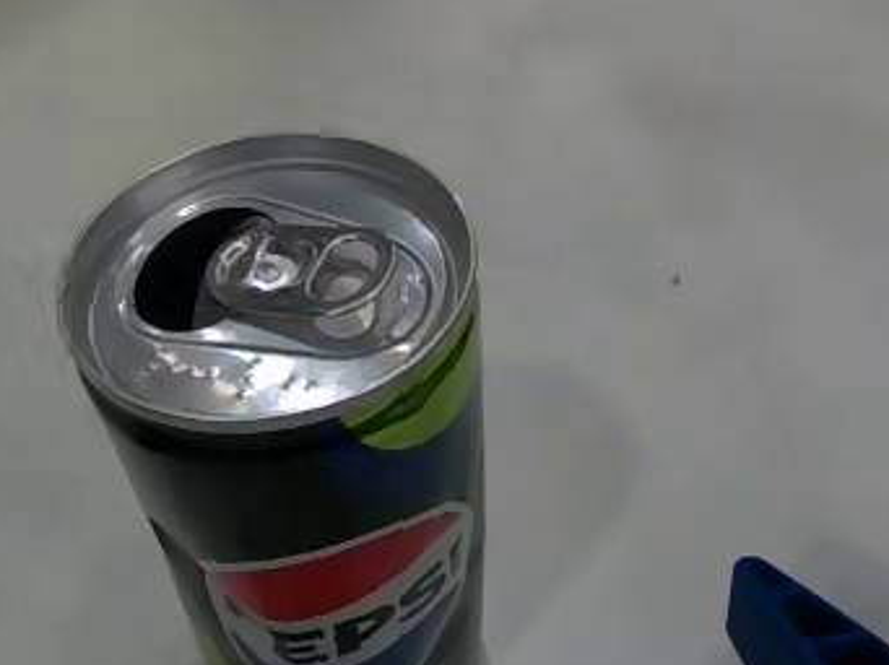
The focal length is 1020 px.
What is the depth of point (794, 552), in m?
0.21
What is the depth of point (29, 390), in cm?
25.7
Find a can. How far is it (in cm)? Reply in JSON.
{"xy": [289, 448], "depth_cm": 11.3}
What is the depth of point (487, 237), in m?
0.28
